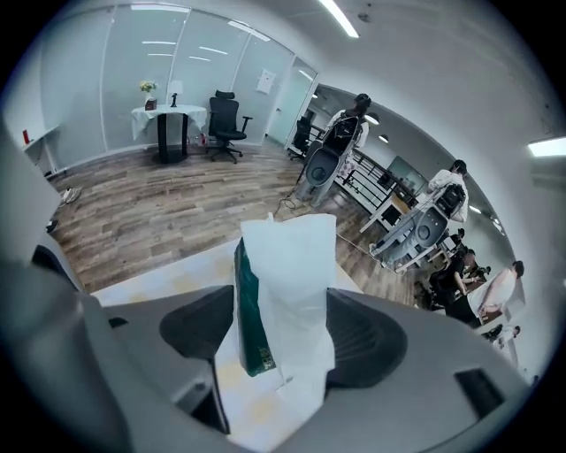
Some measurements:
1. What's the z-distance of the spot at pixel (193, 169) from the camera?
about 1.51 metres
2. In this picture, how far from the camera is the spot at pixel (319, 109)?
about 3.25 metres
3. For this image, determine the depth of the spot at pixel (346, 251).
about 1.51 metres
